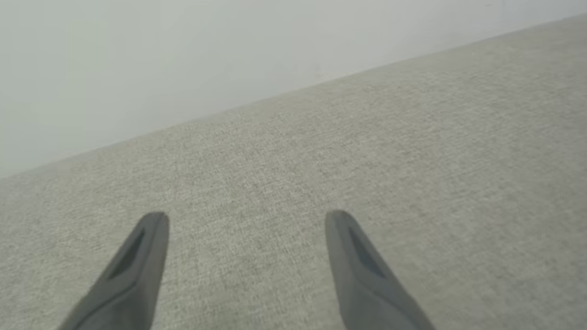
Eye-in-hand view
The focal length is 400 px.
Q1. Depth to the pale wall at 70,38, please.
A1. 421 mm

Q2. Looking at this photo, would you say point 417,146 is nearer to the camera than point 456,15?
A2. Yes

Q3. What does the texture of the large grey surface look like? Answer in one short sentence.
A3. It has a fine, speckled texture.

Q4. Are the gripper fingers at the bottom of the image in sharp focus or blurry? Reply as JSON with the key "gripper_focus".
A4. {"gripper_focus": "blurry"}

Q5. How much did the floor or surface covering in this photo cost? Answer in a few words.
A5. Can't tell from the photo.

